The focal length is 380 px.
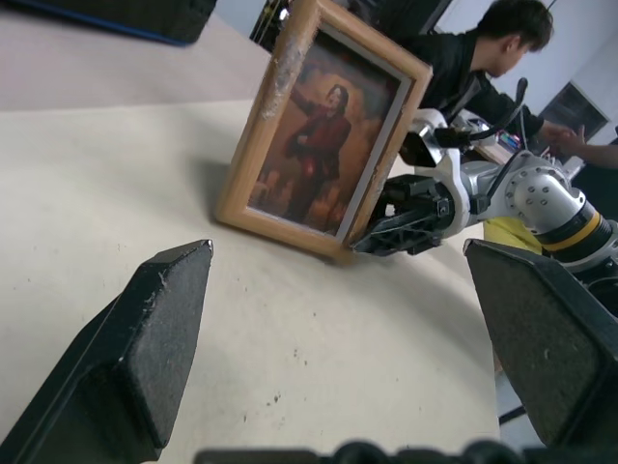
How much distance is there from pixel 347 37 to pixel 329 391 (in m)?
0.23

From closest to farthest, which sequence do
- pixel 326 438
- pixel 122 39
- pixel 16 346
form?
1. pixel 16 346
2. pixel 326 438
3. pixel 122 39

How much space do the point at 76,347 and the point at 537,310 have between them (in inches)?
3.30

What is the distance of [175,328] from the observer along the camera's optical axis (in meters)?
0.08

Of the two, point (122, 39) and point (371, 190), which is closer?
point (371, 190)

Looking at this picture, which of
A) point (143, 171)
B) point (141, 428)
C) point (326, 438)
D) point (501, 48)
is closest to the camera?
point (141, 428)

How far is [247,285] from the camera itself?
0.24 m

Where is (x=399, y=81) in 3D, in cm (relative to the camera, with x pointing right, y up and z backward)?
(6.7, 11.3, -28.2)

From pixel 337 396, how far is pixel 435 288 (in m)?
0.20

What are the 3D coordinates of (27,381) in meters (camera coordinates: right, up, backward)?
(-0.106, -0.056, -0.142)

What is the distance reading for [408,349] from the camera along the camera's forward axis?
10.92 inches

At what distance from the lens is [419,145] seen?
32.0 cm

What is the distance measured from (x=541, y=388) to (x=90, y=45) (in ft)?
1.50

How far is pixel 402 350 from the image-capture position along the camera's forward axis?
27.2 centimetres

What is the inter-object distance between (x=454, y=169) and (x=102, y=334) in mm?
301

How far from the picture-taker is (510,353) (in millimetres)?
83

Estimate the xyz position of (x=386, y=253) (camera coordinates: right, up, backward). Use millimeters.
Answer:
(65, -17, -321)

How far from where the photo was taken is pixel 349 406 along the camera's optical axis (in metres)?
0.21

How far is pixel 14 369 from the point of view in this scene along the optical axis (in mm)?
142

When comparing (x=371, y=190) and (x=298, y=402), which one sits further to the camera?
(x=371, y=190)

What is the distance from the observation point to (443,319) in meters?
0.34

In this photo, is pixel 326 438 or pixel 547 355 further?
pixel 326 438
